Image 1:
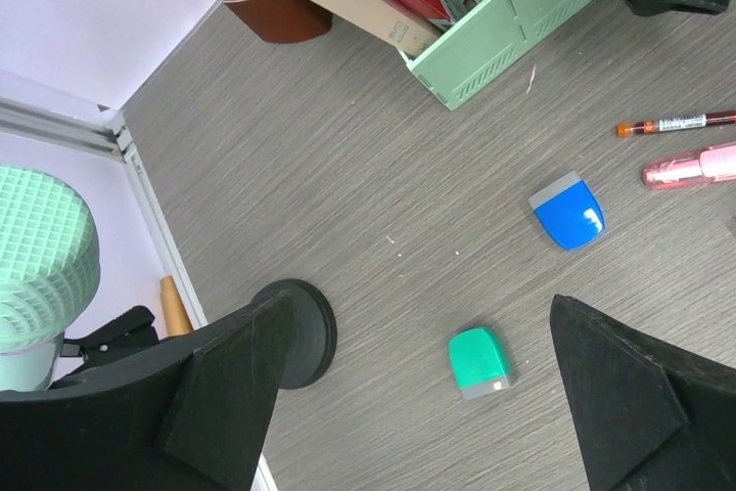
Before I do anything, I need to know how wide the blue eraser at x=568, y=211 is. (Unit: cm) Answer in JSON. {"result_cm": 4.4}
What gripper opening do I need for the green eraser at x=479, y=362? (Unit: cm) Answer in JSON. {"result_cm": 4.6}
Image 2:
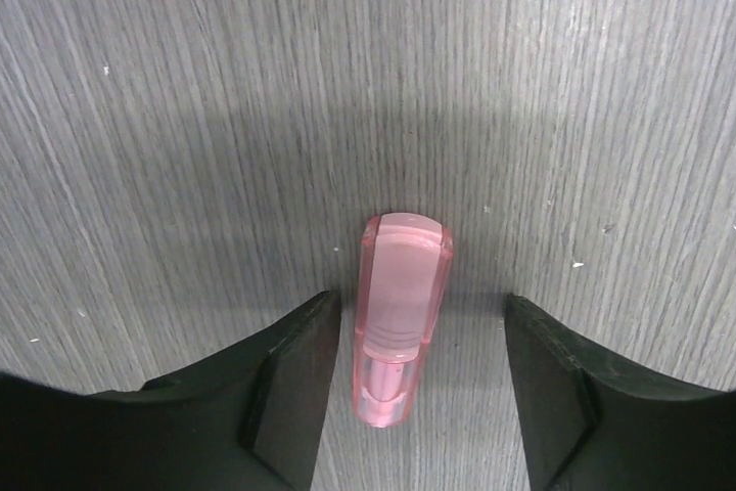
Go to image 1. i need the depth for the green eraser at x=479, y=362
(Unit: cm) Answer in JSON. {"result_cm": 35.2}
